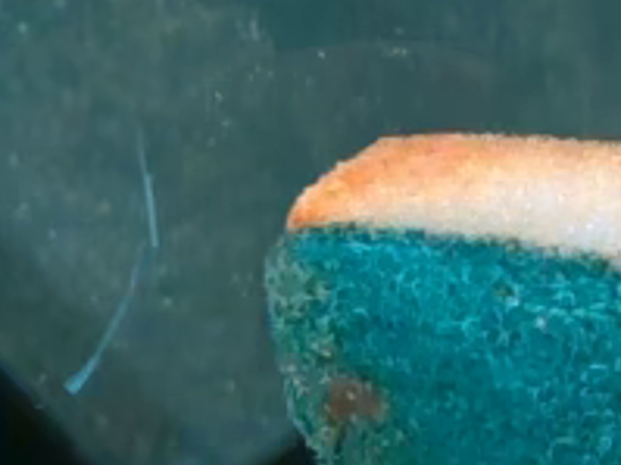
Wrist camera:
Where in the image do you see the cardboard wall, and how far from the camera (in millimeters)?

not in frame

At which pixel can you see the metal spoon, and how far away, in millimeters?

not in frame

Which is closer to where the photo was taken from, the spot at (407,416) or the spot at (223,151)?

the spot at (407,416)

